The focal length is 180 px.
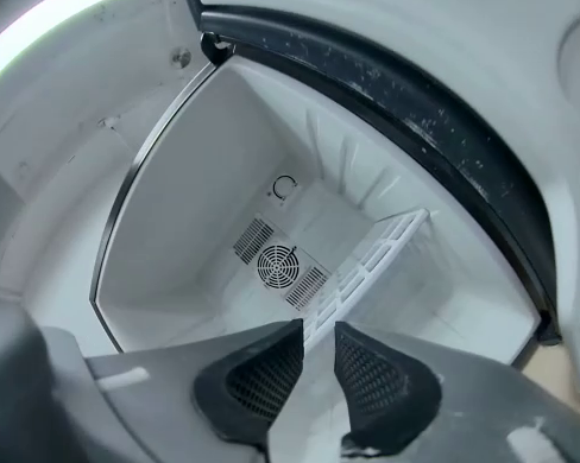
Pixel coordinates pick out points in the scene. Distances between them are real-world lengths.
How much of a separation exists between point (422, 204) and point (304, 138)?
0.142m

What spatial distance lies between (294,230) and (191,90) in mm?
256

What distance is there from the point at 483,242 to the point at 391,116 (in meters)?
0.110

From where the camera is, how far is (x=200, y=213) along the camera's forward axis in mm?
274

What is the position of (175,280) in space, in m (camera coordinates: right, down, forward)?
(-0.226, 0.093, 0.323)

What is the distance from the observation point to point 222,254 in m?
0.365

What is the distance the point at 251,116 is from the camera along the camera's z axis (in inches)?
8.25

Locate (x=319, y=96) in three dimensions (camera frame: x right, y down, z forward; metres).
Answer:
(0.019, -0.101, 0.116)

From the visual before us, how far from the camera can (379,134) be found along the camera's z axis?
0.343ft

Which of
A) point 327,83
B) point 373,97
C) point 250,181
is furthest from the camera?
point 250,181

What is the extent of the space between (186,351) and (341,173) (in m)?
0.213

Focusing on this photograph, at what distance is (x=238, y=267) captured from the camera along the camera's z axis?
1.172 ft

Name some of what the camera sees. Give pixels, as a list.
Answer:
- shelf (373, 254)

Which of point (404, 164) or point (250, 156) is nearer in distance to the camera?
point (404, 164)

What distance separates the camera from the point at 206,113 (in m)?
0.168

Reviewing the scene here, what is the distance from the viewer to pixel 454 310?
7.06 inches

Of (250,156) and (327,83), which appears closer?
(327,83)

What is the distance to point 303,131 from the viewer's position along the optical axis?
176mm
